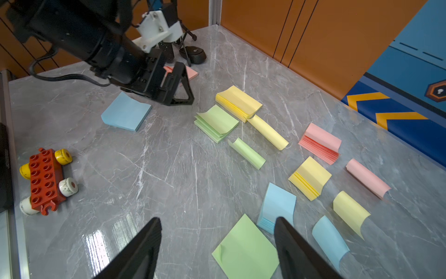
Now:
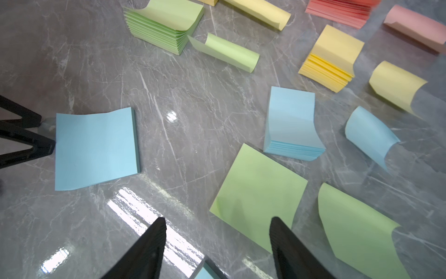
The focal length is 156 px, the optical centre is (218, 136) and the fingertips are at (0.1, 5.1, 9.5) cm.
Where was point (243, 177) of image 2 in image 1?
[239, 238]
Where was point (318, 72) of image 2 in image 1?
[299, 183]
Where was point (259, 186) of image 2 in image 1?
[248, 248]
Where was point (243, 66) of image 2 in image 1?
[254, 164]
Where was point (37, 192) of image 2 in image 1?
[103, 199]
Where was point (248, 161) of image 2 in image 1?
[244, 228]
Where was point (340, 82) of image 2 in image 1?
[312, 195]
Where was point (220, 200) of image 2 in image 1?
[222, 250]
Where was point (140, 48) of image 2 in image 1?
[196, 131]
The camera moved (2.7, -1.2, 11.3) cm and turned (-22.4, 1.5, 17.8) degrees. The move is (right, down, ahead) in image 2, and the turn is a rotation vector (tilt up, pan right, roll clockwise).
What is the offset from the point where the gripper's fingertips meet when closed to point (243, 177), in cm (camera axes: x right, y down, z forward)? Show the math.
Same point in image 1: (239, 238)
Lens distortion: small, but non-square pixels can throw off triangulation
Depth ≈ 16.6 cm
Right of the camera ≈ 2.7 cm
Down from the camera ≈ 4.0 cm
From the fingertips = (right, down, depth) - fingertips = (2.7, 4.0, 16.6) - (0.1, 5.1, 9.5) = (2.6, -1.1, 7.1) cm
Is that point where the fingertips would close? no
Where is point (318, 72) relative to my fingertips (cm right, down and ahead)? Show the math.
Same point in image 1: (299, 183)
Lens distortion: small, but non-square pixels can throw off triangulation
Depth ≈ 18.5 cm
Right of the camera ≈ 11.9 cm
Down from the camera ≈ -7.0 cm
From the fingertips = (right, down, depth) - fingertips = (11.9, -7.0, 18.5) - (0.1, 5.1, 9.5) = (11.8, -12.1, 9.0) cm
Is that point where the fingertips would close? no
